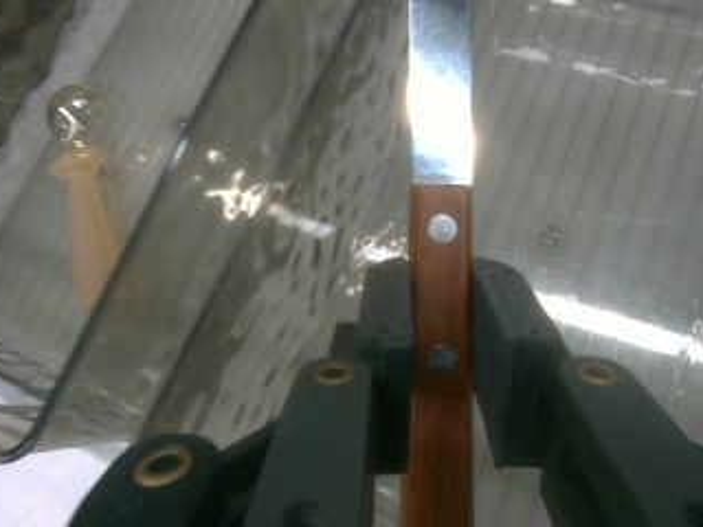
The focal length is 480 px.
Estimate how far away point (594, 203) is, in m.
0.19
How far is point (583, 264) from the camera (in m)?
0.18
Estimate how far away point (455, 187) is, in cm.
9.0
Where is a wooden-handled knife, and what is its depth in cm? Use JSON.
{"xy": [438, 477], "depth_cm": 8.5}
